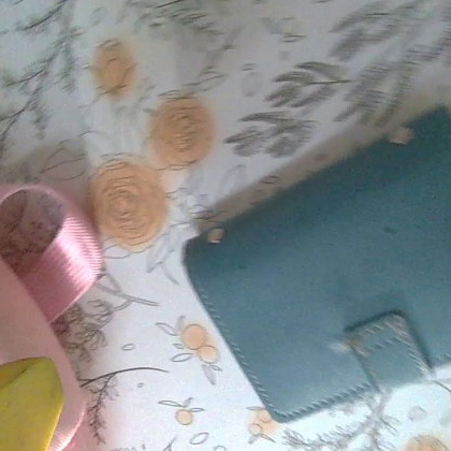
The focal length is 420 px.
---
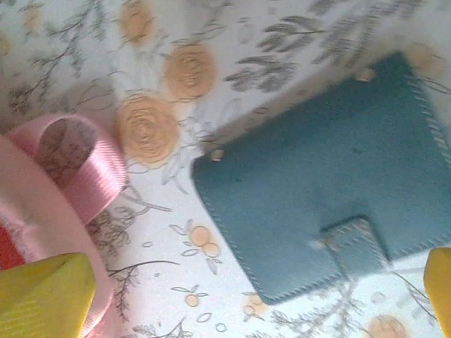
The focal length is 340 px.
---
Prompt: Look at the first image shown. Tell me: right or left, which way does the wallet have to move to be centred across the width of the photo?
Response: Left.

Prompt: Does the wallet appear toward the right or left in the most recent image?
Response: Right.

